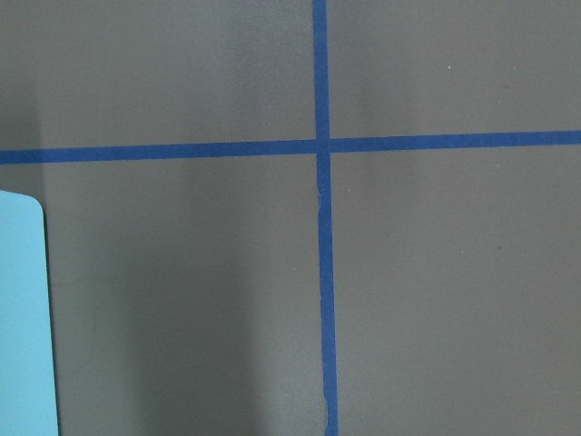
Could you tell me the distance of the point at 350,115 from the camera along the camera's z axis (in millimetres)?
302

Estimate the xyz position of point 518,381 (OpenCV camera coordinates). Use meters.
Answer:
(0.169, 0.122, 0.310)

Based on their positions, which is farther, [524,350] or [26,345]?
[524,350]

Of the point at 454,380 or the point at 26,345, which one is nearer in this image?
the point at 26,345

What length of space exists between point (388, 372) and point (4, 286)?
26.0cm

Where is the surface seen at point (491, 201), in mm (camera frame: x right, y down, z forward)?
(146, -11, 305)

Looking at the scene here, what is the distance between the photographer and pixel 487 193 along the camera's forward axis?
0.304 m

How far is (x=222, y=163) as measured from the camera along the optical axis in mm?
303

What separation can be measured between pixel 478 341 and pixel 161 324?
234 millimetres

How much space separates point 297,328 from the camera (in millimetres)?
308

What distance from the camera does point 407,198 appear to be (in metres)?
0.304

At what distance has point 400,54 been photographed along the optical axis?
301mm

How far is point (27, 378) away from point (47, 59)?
21.8 centimetres

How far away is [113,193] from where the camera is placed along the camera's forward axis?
0.996 feet

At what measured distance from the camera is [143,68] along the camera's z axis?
30.1cm

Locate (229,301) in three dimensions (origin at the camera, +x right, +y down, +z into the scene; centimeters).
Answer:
(-4.5, 6.2, 30.7)

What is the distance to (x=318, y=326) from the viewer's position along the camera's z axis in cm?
30.8

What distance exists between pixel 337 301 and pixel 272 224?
7.3cm

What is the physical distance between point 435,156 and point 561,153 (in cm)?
9.2

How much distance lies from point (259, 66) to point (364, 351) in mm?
221
